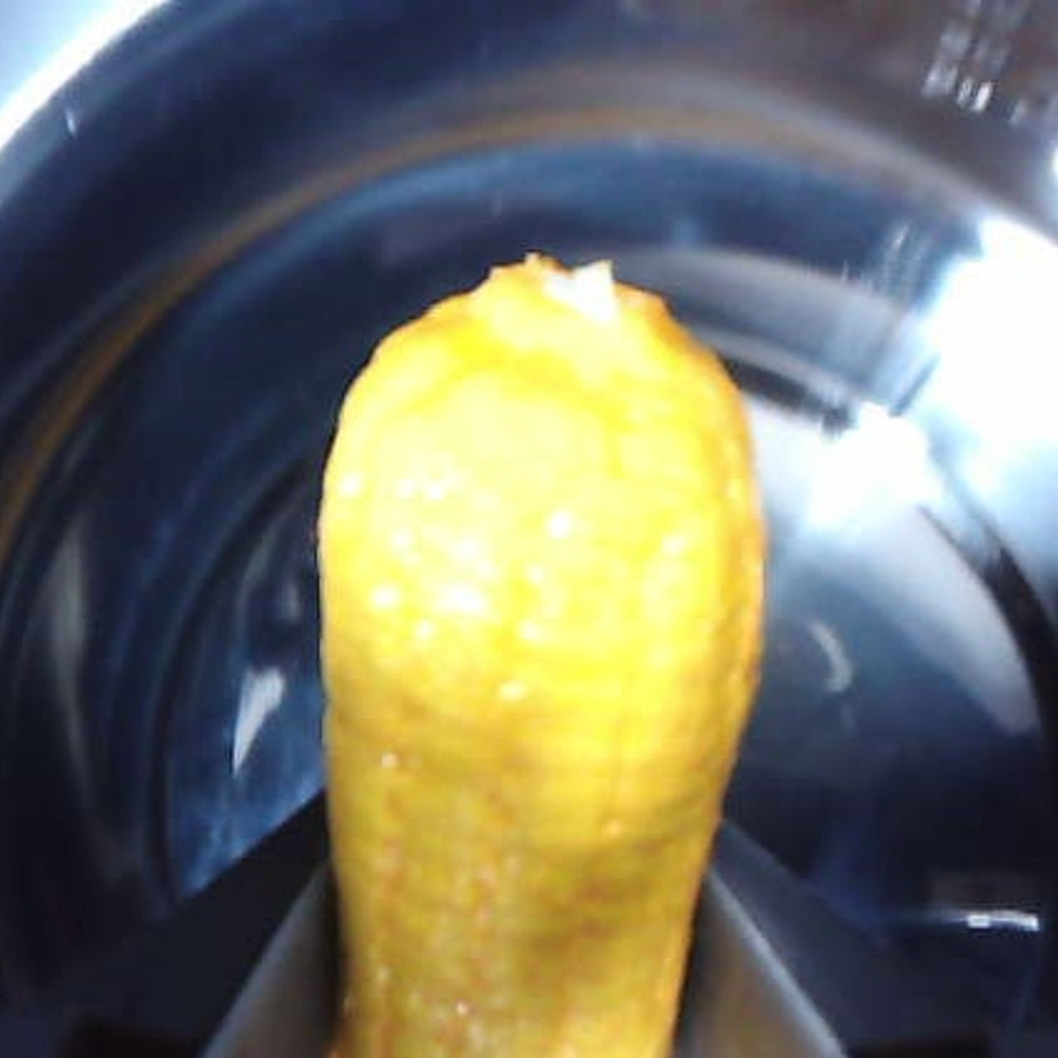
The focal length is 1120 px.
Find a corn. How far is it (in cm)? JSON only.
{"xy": [542, 542], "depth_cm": 7.7}
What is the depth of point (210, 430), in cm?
16.1
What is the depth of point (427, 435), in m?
0.080
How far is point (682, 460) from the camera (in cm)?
8.1
